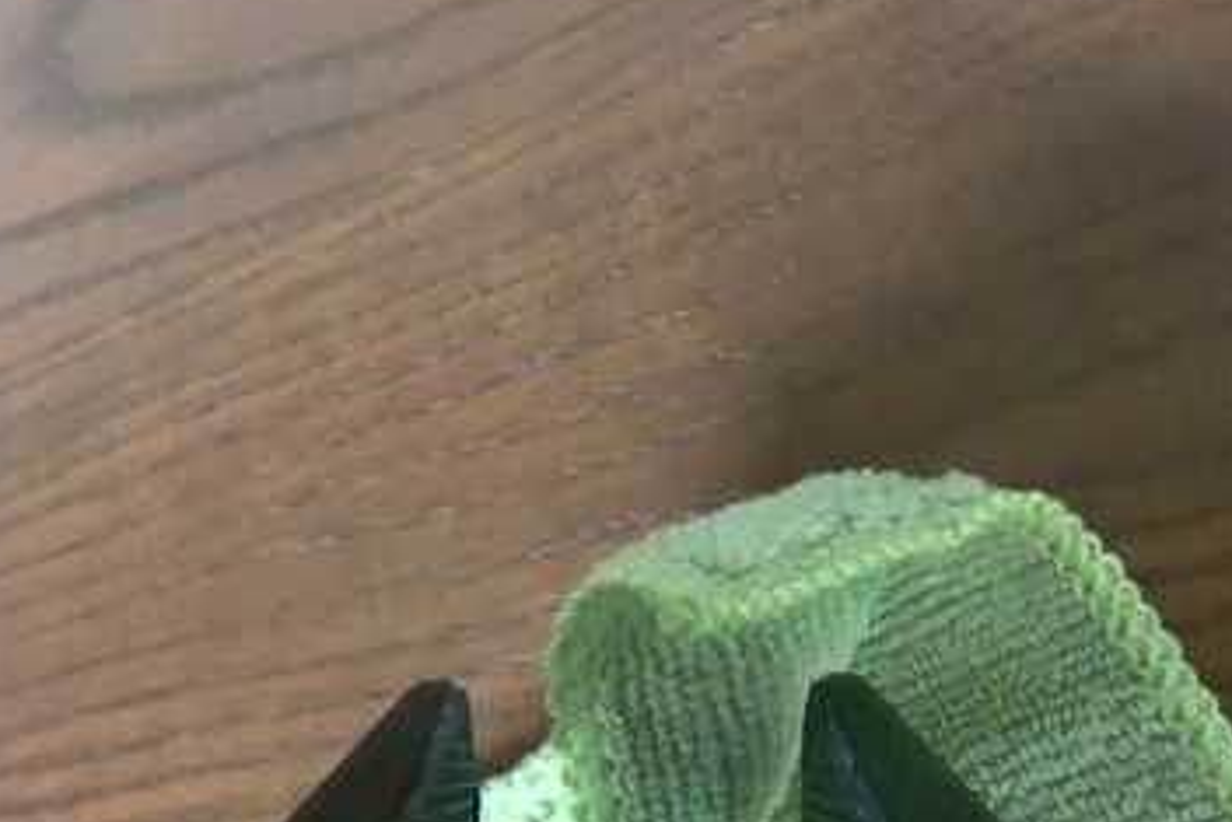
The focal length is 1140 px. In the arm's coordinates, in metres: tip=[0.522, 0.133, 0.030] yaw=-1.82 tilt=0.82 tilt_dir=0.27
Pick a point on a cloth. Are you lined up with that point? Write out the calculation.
Cloth: at (939, 585)
Spot straight below the gripper: (629, 763)
Offset right in the image ≈ 0.021 m
Offset up in the image ≈ 0.017 m
Image right, in the arm's axes = (cos(yaw), sin(yaw)) = (cos(-1.82), sin(-1.82)) = (-0.247, -0.969)
Image up, in the arm's axes = (-sin(yaw), cos(yaw)) = (0.969, -0.247)
Move = offset right × image right + offset up × image up = 0.021 × (-0.247, -0.969) + 0.017 × (0.969, -0.247) = (0.011, -0.025) m
New position = tip + move = (0.522, 0.133) + (0.011, -0.025) = (0.533, 0.108) m
Distance to move = √(0.011² + (-0.025)²) = 0.027 m
Lined up (within 0.02 m)? 0.027 ≥ 0.02, so no
